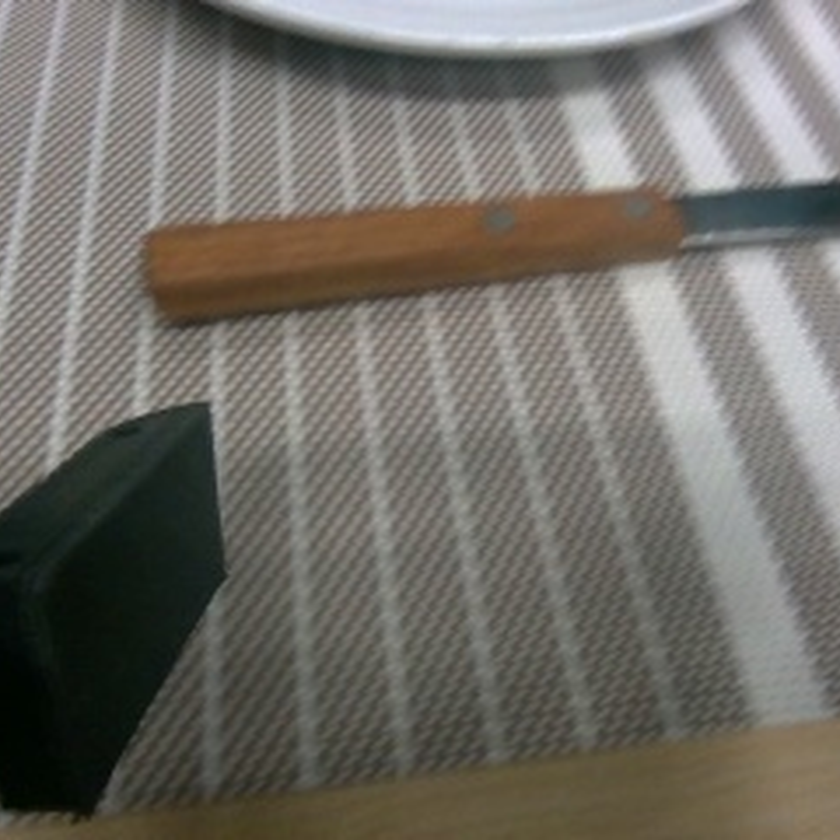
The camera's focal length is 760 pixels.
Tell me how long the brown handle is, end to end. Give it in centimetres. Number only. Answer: 9.9
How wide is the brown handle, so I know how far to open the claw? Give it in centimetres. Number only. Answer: 1.5
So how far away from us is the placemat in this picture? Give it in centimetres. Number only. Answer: 12.8
